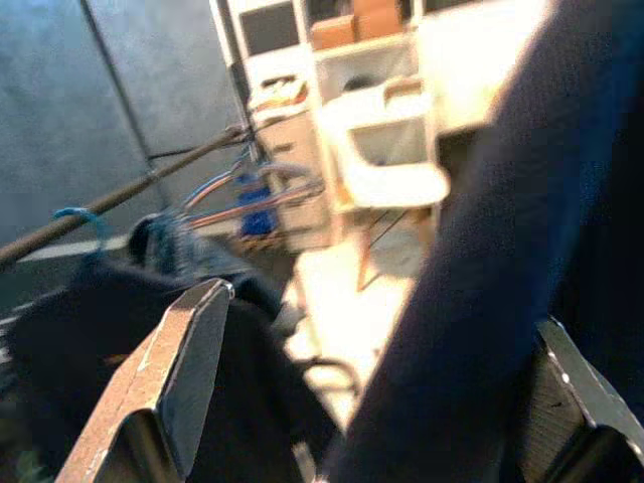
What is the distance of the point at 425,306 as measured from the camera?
8.1 centimetres

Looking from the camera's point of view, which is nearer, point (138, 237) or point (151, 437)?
point (151, 437)

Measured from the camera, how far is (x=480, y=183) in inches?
3.03

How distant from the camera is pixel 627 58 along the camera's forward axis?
7.4cm

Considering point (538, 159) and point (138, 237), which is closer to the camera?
point (538, 159)

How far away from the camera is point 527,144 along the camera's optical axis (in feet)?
0.243

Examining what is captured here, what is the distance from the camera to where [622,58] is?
73mm

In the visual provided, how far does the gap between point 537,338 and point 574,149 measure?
3.6 centimetres

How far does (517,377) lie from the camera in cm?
8.1

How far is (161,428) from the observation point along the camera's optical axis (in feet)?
0.218

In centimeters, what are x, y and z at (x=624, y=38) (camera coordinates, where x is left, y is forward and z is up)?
(-5.4, 7.3, 3.6)

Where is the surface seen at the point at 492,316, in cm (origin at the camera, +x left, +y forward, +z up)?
(-3.2, 7.7, -1.5)

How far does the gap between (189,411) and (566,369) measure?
69mm

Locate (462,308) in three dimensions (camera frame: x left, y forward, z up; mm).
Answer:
(-27, 78, -14)

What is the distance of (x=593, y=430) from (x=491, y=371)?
0.019 meters

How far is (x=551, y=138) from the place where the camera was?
2.86 inches

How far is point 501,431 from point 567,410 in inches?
0.75

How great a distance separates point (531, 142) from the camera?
0.074 meters

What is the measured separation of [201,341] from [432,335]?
0.155ft
